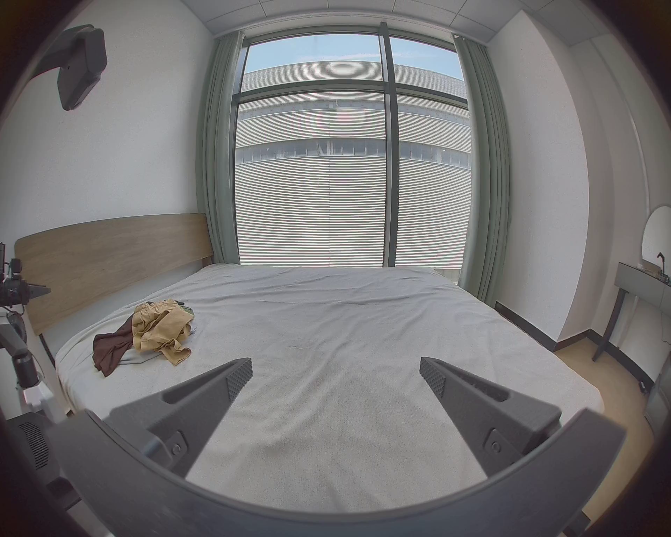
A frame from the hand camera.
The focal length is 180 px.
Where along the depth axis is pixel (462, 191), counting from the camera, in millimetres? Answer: 1305 millimetres from the camera.
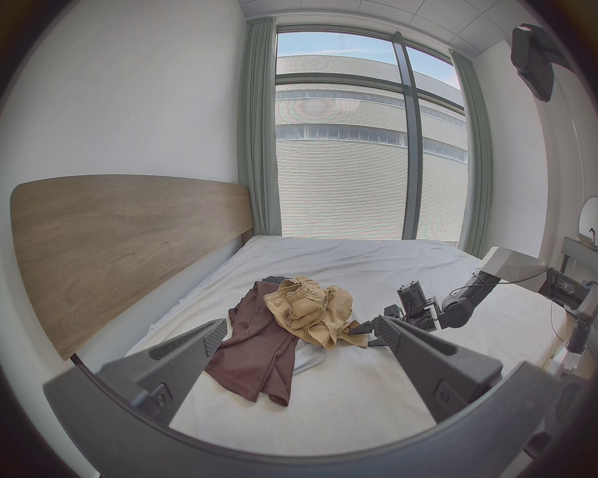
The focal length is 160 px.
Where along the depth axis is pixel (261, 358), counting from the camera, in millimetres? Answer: 309 millimetres from the camera.
